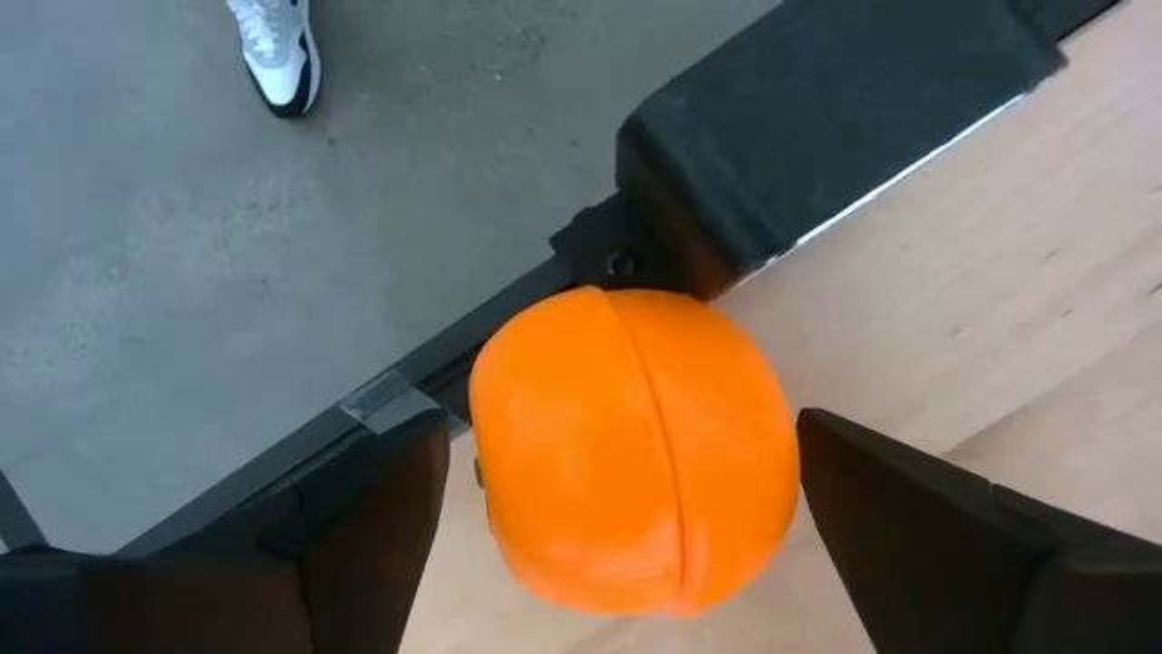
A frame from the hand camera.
The range from the camera to the orange ball is 0.077 m.
The span of the orange ball from edge to edge is 0.047 m.
